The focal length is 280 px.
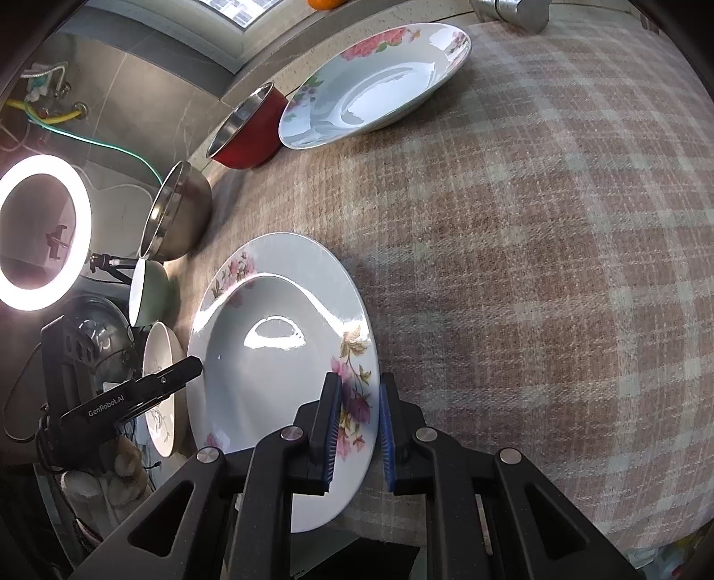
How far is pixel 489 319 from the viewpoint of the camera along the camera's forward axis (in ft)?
0.387

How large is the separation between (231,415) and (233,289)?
0.333ft

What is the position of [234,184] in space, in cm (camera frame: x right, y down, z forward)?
(-15.7, -15.9, 29.6)

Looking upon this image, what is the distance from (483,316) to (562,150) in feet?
0.356

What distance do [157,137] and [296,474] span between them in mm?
680

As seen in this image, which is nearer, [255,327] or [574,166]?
[574,166]

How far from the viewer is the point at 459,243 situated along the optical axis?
0.132m

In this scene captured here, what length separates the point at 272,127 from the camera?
0.720 ft

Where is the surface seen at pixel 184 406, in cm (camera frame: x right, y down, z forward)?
(-18.9, 10.4, 24.1)

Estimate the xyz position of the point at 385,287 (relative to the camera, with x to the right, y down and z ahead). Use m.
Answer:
(0.015, -0.012, 0.150)

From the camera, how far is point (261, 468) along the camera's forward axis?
0.060 m

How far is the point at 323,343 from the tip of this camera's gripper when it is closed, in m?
0.033

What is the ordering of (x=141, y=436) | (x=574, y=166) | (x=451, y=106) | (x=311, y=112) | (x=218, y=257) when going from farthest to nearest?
(x=141, y=436)
(x=218, y=257)
(x=311, y=112)
(x=451, y=106)
(x=574, y=166)

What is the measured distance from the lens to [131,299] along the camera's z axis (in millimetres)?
333

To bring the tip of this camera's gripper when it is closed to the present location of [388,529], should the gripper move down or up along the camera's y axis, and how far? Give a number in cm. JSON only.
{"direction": "down", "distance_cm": 9.2}

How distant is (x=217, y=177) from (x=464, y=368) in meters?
0.420

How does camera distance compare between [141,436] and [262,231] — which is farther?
[141,436]

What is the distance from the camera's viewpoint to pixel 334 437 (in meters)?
0.084

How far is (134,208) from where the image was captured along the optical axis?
1.620 feet

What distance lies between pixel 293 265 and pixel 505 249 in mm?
116

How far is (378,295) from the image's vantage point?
0.497ft

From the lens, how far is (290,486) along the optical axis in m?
0.063

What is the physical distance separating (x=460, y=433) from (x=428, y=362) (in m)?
0.039

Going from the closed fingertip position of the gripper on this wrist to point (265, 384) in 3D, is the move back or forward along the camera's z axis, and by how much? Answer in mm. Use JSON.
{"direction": "forward", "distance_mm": 51}

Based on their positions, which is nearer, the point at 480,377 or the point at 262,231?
the point at 480,377

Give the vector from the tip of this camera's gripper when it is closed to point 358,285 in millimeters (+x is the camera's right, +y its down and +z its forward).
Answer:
(-2, -51, 31)

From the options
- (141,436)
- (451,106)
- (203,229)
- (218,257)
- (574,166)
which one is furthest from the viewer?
(141,436)
